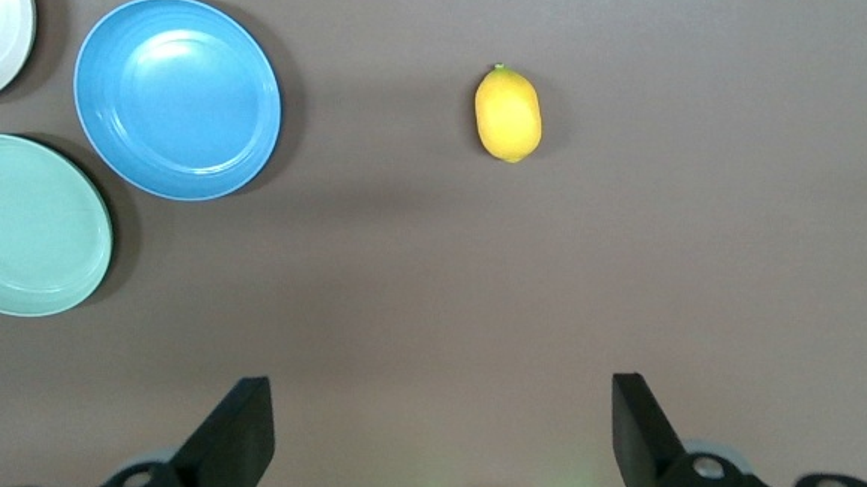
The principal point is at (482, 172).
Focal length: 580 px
- Measured from the camera, what are the coordinates of the lemon along x right, y up, z backward? Please use inches.
= 0.9, 2.6, -20.7
